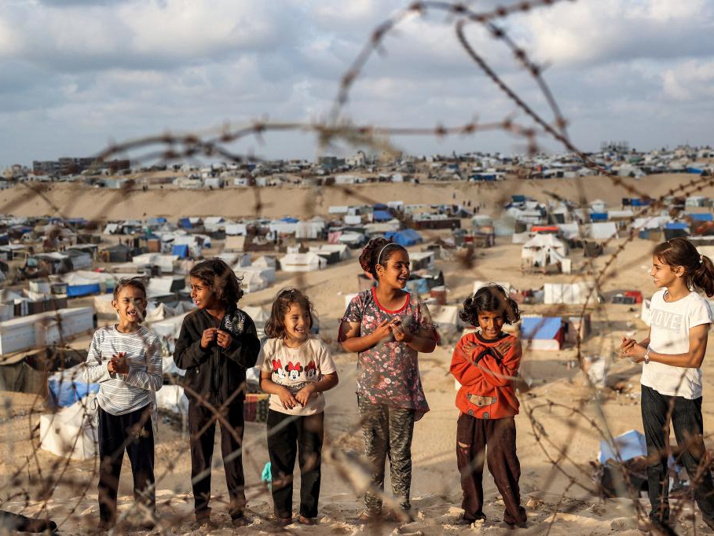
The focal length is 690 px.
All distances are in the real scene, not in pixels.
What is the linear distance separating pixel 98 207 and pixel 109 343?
240 ft

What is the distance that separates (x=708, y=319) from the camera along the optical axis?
3.39 metres

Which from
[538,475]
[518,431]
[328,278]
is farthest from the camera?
[328,278]

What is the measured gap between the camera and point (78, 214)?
66222mm

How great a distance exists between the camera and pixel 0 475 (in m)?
8.97

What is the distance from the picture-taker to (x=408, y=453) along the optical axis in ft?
12.5

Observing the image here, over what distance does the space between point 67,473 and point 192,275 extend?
6.42m

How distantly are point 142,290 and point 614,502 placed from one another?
3207mm

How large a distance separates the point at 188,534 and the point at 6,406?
1.23 m

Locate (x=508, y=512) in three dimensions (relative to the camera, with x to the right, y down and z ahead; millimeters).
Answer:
(840, 1352, 3836)

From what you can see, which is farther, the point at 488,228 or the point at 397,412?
the point at 488,228

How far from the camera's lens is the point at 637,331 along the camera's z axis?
62.5 ft

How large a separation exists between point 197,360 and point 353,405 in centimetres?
954

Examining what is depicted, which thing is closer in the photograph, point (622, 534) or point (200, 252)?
point (622, 534)

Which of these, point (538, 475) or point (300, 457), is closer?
point (300, 457)

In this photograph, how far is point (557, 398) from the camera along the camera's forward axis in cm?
1326

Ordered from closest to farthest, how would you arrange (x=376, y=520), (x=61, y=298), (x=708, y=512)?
(x=376, y=520)
(x=708, y=512)
(x=61, y=298)

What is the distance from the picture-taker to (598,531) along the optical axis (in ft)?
12.1

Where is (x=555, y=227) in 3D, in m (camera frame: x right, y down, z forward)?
(10.73, -2.19, 37.44)

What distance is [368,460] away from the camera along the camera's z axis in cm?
391

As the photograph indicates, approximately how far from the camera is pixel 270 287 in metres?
29.3

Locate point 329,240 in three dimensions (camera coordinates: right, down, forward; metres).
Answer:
(-1.75, -1.77, 43.69)

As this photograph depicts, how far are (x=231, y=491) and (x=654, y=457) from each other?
209 centimetres
